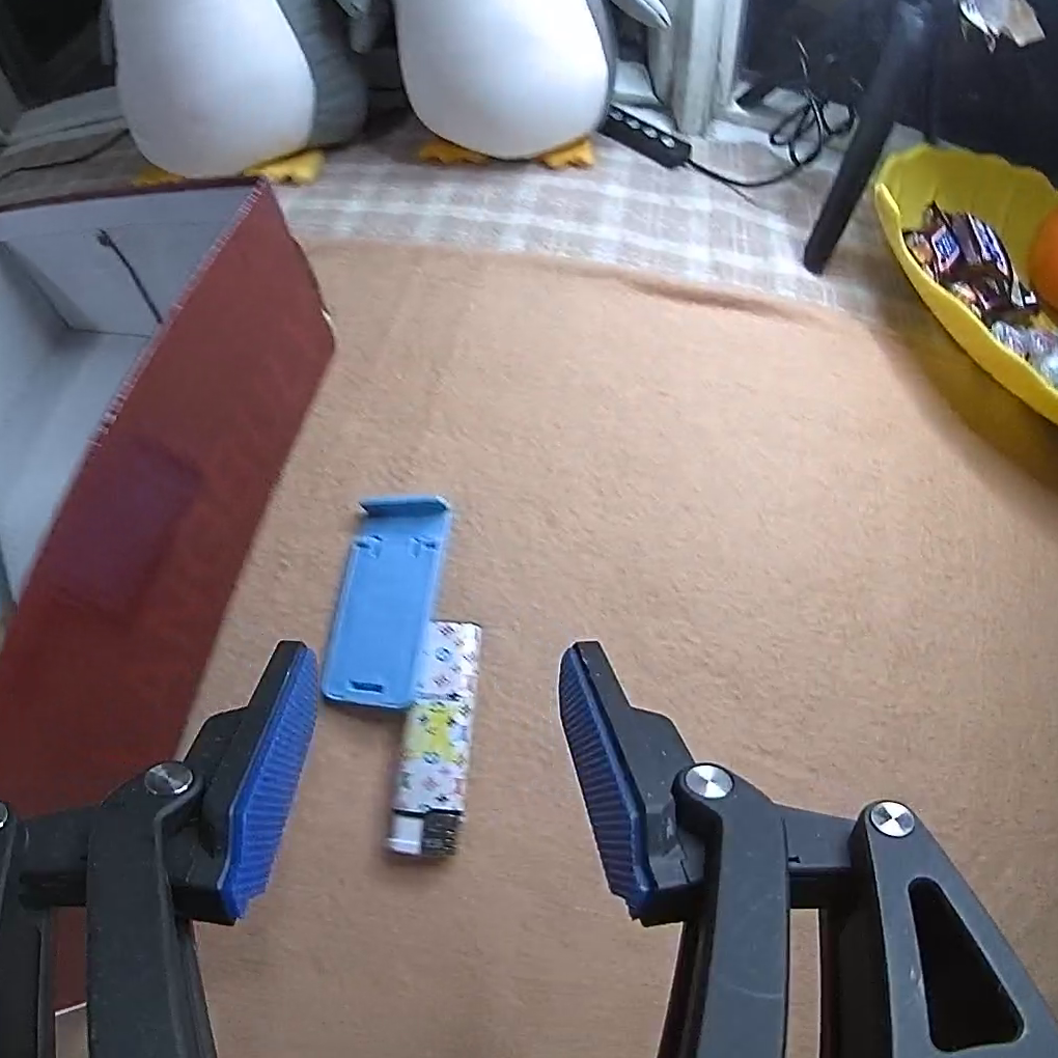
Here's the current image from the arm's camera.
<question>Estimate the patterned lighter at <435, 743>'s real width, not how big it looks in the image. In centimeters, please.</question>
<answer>2 cm.</answer>
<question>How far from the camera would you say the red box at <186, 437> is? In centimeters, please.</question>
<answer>20 cm.</answer>
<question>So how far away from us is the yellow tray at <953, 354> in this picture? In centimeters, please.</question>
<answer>25 cm.</answer>
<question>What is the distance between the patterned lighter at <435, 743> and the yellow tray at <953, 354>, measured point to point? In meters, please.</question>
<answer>0.32 m.</answer>
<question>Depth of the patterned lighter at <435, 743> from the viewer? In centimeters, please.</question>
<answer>20 cm.</answer>
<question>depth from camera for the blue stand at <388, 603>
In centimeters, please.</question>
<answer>23 cm.</answer>
